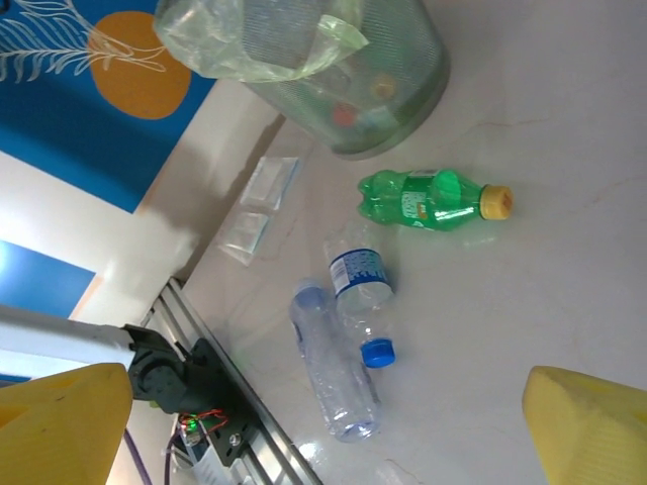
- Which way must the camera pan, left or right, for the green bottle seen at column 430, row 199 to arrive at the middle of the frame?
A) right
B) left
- A) right
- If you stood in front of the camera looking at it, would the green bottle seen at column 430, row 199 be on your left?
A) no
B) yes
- B) yes
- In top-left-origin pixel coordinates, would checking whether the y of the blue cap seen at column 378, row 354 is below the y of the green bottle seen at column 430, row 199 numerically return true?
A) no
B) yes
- A) no
